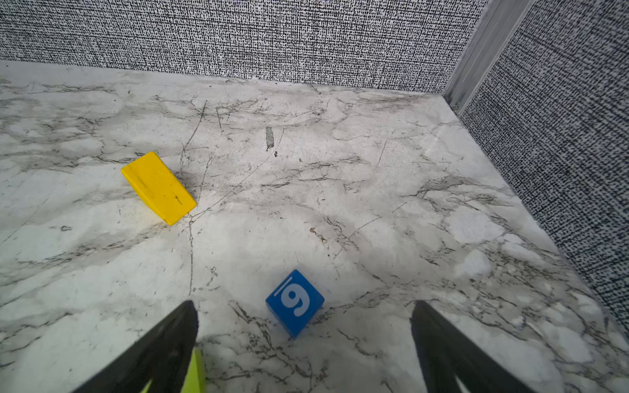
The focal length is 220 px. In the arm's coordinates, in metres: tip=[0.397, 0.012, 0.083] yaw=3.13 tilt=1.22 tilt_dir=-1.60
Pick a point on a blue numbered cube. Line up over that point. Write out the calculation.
Blue numbered cube: at (295, 300)
Spot straight below the gripper: (295, 348)
Error right in the image ≈ -0.001 m
Error up in the image ≈ 0.024 m
Image right, in the arm's axes = (cos(yaw), sin(yaw)) = (cos(3.13), sin(3.13)) = (-1.000, 0.012)
Image up, in the arm's axes = (-sin(yaw), cos(yaw)) = (-0.012, -1.000)
Move = error right × image right + error up × image up = -0.001 × (-1.000, 0.012) + 0.024 × (-0.012, -1.000) = (0.001, -0.024) m
Target = tip + move = (0.397, 0.012) + (0.001, -0.024) = (0.398, -0.012) m
Distance to move = √(0.001² + (-0.024)²) = 0.024 m
Lined up to begin with (within 0.02 m)? 0.024 ≥ 0.02, so no
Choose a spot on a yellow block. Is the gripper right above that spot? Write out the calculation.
Yellow block: at (154, 182)
Spot straight below the gripper: (295, 348)
Error right in the image ≈ -0.126 m
Error up in the image ≈ 0.108 m
Image right, in the arm's axes = (cos(yaw), sin(yaw)) = (cos(3.13), sin(3.13)) = (-1.000, 0.012)
Image up, in the arm's axes = (-sin(yaw), cos(yaw)) = (-0.012, -1.000)
Move = error right × image right + error up × image up = -0.126 × (-1.000, 0.012) + 0.108 × (-0.012, -1.000) = (0.125, -0.110) m
Target = tip + move = (0.397, 0.012) + (0.125, -0.110) = (0.522, -0.098) m
Distance to move = √(0.125² + (-0.110)²) = 0.167 m
Lined up (within 0.02 m)? 0.167 ≥ 0.02, so no
